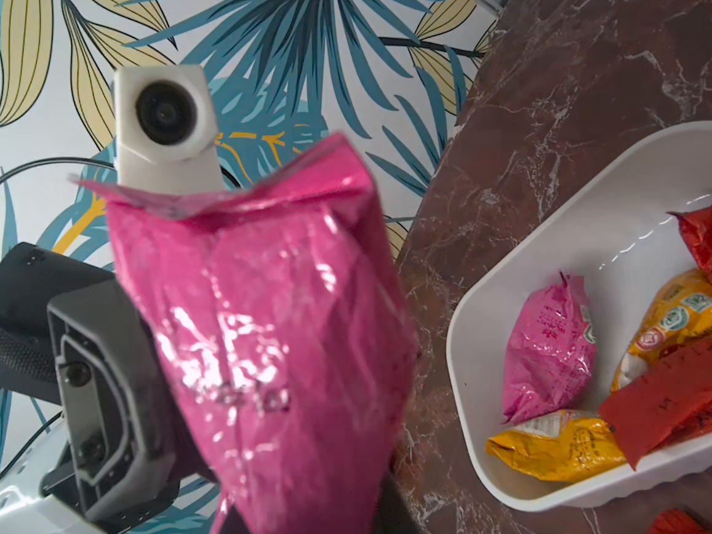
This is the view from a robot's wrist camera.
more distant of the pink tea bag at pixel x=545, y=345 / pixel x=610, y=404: the pink tea bag at pixel x=545, y=345
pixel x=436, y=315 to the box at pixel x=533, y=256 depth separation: 15.9 cm
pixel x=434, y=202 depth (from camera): 60.6 cm
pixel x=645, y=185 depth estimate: 31.3 cm
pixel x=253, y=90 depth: 57.6 cm
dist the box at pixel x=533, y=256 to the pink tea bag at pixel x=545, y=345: 7.0 cm
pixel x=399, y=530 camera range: 7.3 cm
